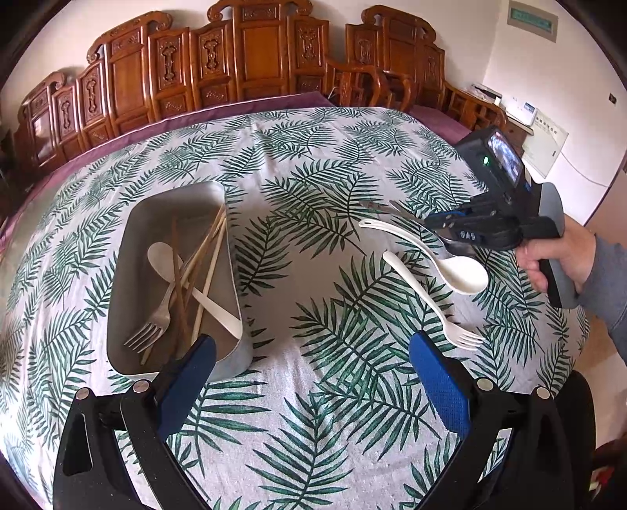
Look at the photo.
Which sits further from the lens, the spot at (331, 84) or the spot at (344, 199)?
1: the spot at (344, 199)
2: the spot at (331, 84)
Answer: 2
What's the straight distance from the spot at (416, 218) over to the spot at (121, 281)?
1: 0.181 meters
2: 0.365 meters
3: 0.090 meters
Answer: 2
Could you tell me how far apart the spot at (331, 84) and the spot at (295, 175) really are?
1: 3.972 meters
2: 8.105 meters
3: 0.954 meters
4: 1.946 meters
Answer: 3
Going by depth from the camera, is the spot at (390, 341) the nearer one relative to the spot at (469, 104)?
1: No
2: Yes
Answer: 2
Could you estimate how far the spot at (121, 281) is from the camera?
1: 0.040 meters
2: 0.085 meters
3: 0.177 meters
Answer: 3
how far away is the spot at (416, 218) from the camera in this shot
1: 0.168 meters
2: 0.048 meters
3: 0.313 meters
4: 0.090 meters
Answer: 3
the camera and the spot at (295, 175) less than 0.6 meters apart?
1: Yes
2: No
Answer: 1
